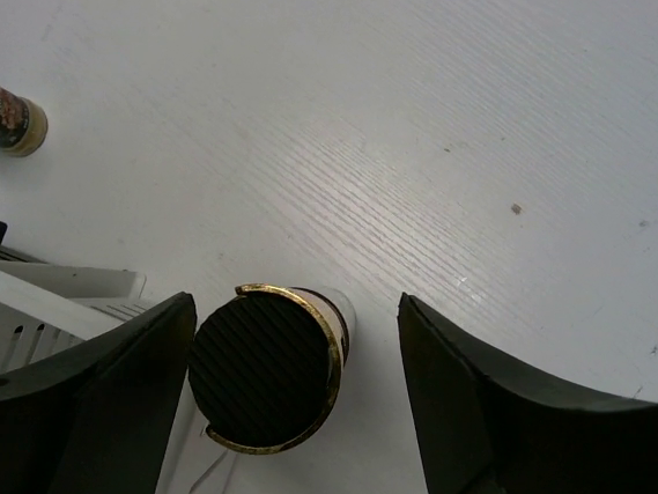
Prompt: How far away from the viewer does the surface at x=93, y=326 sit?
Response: Approximately 0.162 m

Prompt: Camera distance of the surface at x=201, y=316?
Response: Approximately 0.291 m

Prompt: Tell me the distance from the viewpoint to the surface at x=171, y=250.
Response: Approximately 0.297 m

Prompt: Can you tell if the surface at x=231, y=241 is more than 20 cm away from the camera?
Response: Yes

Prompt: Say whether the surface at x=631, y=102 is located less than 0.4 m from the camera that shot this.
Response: Yes

